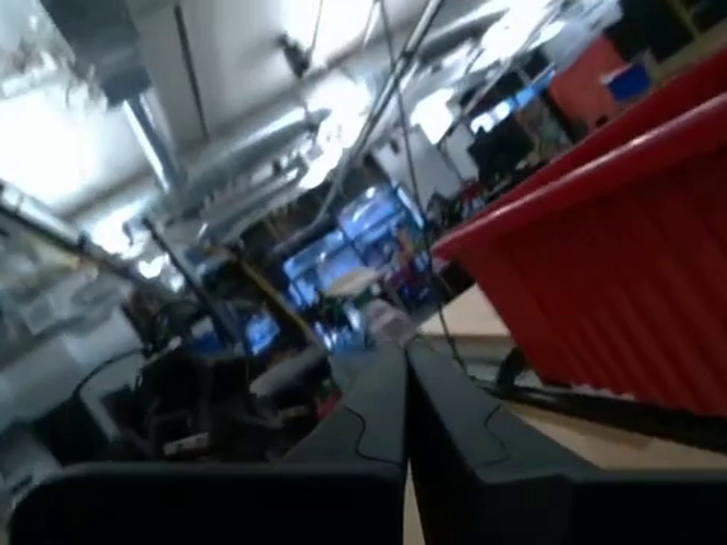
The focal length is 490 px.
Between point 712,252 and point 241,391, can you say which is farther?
point 241,391

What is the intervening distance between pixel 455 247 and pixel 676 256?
0.251m

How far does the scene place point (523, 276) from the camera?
0.474 meters

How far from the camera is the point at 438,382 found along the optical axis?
0.271 ft

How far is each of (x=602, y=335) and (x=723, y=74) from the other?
0.374 metres

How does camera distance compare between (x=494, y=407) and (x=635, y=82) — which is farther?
(x=635, y=82)

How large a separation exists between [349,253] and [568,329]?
5376 millimetres

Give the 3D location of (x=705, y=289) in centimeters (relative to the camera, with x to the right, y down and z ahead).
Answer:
(21.2, 1.1, 30.5)

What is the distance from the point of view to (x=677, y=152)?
25.7cm

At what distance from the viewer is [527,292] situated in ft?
1.605

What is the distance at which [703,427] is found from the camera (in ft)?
1.295

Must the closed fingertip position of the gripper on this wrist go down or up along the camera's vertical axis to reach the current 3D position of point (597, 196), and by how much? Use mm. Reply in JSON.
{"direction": "up", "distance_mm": 70}

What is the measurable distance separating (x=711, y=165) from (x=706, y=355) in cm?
15.0

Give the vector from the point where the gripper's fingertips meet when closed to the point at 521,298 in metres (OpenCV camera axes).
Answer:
(0.153, 0.008, 0.395)

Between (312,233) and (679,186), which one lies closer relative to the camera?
(679,186)

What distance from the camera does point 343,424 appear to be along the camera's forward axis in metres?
0.067

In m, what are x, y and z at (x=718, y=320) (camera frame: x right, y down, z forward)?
(0.225, 0.030, 0.311)

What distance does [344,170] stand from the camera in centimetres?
602.7

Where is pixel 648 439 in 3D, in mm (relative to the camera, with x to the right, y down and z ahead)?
(253, 149, 435)

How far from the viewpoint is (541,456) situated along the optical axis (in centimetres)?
5.9

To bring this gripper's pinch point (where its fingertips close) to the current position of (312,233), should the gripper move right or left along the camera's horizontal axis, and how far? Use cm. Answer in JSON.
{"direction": "left", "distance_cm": 61.9}

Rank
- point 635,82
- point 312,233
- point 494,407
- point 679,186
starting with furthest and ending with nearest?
1. point 312,233
2. point 635,82
3. point 679,186
4. point 494,407

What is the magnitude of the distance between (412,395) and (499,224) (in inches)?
14.26

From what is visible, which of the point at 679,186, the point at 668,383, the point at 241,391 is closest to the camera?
the point at 679,186

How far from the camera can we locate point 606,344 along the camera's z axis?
0.429 meters

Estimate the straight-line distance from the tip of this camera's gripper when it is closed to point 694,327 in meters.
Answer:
0.310

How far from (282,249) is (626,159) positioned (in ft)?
18.635
